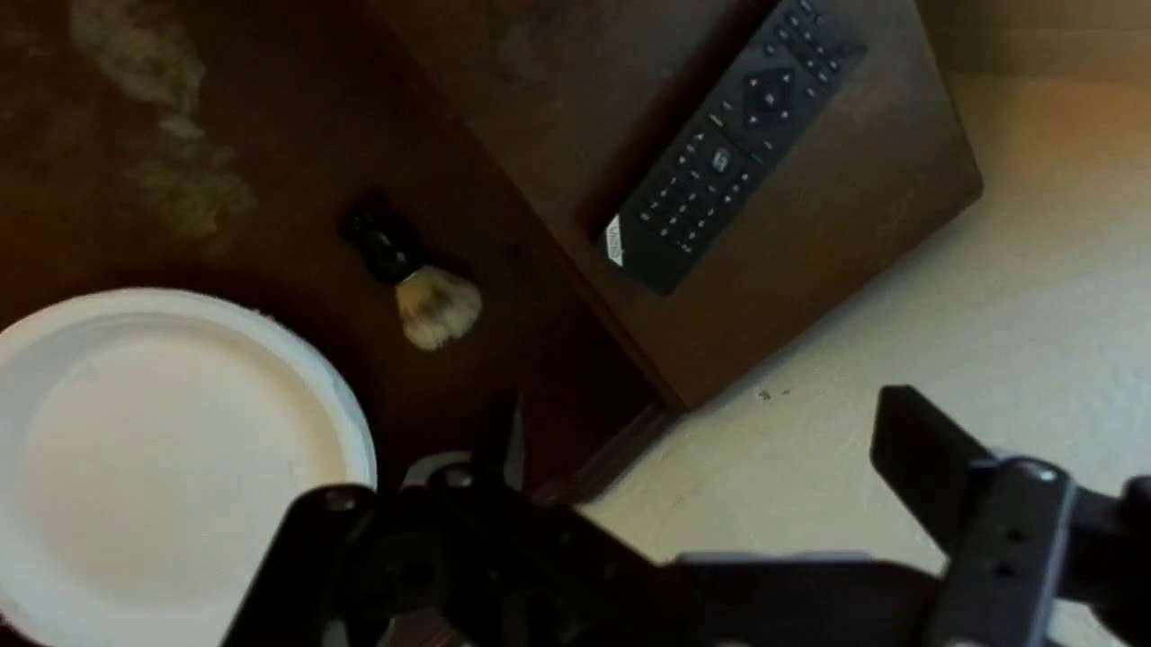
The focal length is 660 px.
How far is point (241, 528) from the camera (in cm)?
47.0
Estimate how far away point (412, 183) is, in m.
0.449
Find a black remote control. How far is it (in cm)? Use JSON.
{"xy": [777, 86], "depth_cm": 32.1}
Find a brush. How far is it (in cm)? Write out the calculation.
Location: (437, 297)
Edges: (346, 216), (463, 334)
Span in the image = √((463 − 346)² + (334 − 216)²) = 166 px
True span ≈ 10.8 cm
Distance = focal length × true span / span in the image = 660 × 10.8 / 166 = 42.9 cm
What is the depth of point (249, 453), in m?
0.459
